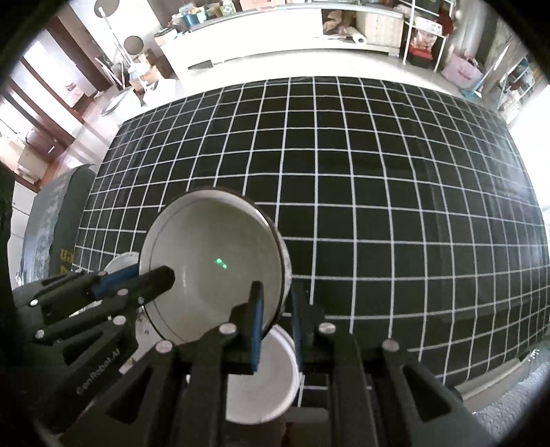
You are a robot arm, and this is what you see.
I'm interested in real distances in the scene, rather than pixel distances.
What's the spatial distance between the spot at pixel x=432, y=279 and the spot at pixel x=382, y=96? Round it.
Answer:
35 centimetres
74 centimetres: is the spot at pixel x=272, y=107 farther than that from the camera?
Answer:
No
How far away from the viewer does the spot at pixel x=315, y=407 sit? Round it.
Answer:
19 centimetres
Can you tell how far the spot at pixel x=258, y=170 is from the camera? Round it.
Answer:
30 centimetres
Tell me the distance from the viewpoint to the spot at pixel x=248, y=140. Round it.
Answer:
33 centimetres
